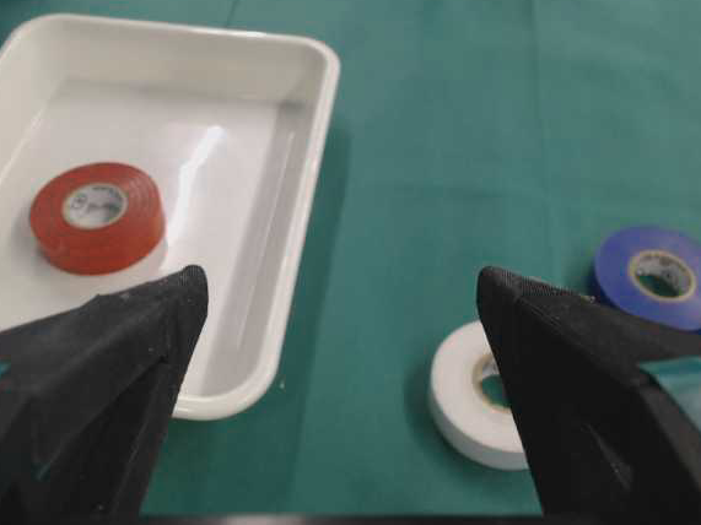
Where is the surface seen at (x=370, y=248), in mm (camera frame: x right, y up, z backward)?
(12, 8, -466)

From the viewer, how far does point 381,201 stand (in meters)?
0.491

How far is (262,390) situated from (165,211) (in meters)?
0.158

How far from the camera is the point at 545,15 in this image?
0.634 metres

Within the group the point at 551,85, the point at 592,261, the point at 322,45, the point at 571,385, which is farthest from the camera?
the point at 551,85

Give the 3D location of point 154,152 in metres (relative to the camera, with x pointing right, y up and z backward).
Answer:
(-0.129, 0.072, -0.510)

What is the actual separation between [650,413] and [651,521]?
1.2 centimetres

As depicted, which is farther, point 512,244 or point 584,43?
point 584,43

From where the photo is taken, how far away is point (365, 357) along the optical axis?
16.43 inches

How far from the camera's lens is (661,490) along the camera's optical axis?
0.295 ft

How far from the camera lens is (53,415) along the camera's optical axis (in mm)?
98

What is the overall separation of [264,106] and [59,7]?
0.673ft

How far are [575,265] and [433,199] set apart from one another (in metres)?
0.095

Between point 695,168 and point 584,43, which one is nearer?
point 695,168

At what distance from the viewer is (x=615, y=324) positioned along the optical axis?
4.70 inches

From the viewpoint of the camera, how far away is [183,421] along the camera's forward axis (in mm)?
388

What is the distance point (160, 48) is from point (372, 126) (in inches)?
6.19

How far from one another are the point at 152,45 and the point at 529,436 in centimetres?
47.0

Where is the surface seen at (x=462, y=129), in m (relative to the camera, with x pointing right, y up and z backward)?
(0.077, 0.092, -0.539)

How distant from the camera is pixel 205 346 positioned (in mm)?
417

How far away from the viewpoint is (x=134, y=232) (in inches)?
17.26

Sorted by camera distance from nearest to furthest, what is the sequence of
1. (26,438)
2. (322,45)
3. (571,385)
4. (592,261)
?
(26,438) → (571,385) → (592,261) → (322,45)

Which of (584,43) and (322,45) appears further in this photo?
(584,43)
